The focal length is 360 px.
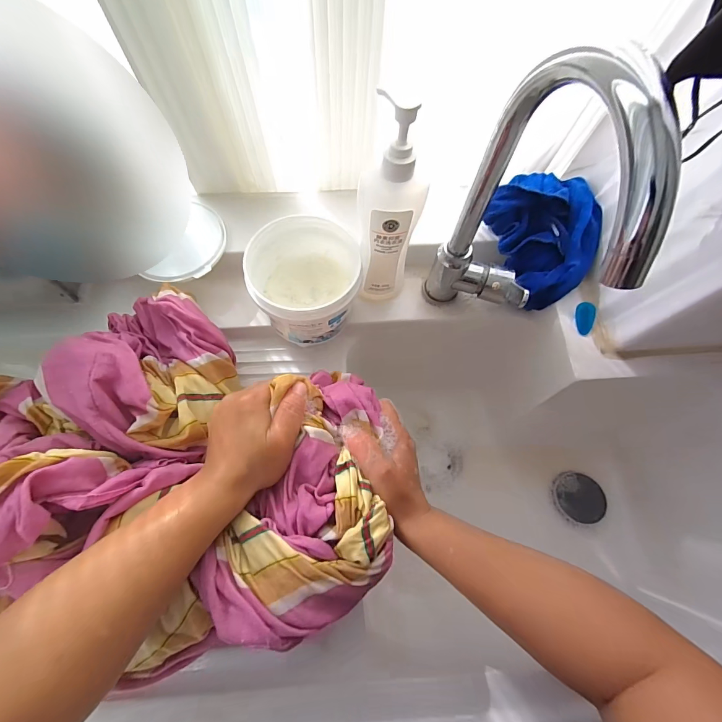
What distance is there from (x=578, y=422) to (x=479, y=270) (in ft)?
1.206

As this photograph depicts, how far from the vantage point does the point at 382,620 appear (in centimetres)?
46.4

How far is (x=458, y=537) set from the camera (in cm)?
29.3

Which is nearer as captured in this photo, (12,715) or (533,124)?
(12,715)

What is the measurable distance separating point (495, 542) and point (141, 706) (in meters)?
0.358

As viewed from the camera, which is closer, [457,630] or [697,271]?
[697,271]

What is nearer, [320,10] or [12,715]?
[12,715]

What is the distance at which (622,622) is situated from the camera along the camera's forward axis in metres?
0.249

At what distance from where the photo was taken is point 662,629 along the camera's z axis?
9.86 inches

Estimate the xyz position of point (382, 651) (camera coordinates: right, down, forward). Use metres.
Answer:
(0.027, 0.373, 0.444)

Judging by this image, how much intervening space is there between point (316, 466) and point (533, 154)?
19.02 inches

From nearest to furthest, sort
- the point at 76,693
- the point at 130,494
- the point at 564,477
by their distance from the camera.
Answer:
1. the point at 76,693
2. the point at 130,494
3. the point at 564,477

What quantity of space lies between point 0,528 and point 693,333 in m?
0.773

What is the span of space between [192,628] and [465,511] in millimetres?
420

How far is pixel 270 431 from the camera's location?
0.920 ft

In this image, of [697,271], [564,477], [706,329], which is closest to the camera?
[697,271]

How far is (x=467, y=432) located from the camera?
0.593 m

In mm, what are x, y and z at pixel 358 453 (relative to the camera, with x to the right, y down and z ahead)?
(-3, 80, 303)

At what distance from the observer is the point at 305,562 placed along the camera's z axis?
256mm

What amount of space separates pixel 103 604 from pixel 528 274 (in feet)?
1.654

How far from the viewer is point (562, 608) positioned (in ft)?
0.828

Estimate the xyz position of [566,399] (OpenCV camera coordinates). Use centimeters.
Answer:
(35.9, 7.1, 64.5)

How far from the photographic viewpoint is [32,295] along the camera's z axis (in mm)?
393
